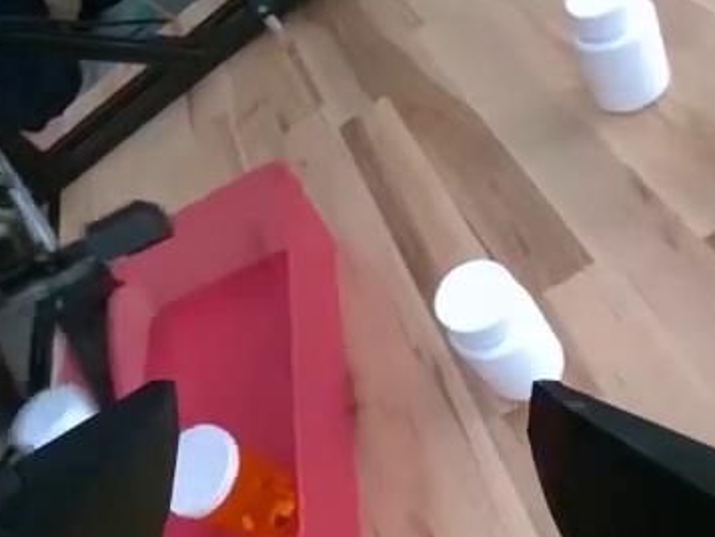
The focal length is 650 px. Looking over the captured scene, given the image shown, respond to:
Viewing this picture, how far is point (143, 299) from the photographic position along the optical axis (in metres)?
0.495

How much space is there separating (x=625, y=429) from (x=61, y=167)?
745mm

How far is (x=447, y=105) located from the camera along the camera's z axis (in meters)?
0.466

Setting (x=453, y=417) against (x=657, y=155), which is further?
(x=657, y=155)

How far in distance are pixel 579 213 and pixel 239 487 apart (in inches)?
9.01

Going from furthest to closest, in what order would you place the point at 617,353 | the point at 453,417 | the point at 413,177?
the point at 413,177
the point at 453,417
the point at 617,353

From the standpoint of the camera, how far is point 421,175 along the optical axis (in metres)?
0.442

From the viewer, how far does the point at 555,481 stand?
0.324 ft

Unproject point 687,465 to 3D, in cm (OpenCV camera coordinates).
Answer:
(3.8, 2.3, 7.7)

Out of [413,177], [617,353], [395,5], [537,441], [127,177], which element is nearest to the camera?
[537,441]

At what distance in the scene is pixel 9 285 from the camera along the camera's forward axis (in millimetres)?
288

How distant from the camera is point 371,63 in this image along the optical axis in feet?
1.779

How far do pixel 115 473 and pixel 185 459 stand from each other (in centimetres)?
25.6

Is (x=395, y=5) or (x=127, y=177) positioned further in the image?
(x=127, y=177)

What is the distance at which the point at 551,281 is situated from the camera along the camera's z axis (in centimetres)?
34.9

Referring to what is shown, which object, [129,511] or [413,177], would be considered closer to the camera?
[129,511]

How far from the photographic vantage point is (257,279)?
466 millimetres

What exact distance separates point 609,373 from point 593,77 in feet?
0.554

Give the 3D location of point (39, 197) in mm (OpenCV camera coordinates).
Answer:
(-359, -80, 706)

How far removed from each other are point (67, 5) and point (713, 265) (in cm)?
168.9

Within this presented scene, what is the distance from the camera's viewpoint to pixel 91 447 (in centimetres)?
7.6

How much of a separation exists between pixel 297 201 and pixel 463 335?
6.42 inches

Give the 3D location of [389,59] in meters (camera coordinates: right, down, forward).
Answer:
(0.024, -0.167, 0.532)
